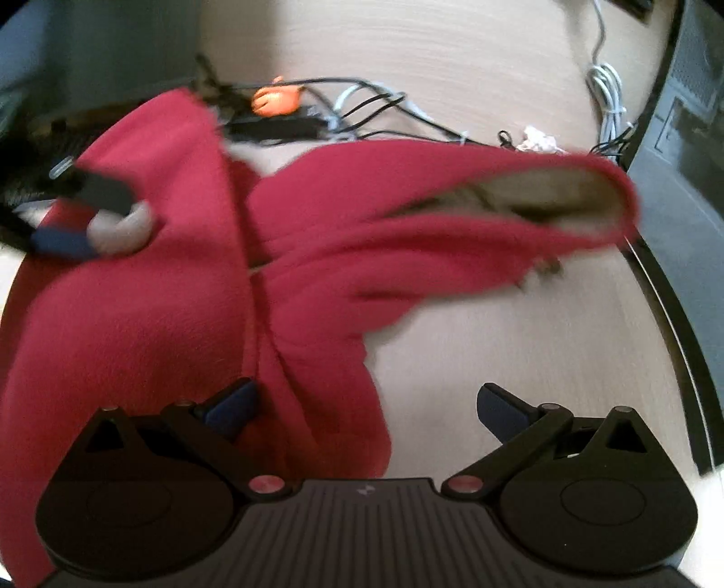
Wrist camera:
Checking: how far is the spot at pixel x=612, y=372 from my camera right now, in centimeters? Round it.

About 21 cm.

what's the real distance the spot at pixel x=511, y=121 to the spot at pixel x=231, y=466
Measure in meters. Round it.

About 0.46 m.

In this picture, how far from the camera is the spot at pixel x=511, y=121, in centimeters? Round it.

About 38 cm.

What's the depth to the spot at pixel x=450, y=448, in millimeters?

About 163 mm.

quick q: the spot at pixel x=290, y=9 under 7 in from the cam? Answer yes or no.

No.

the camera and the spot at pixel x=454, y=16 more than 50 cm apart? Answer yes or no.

No.

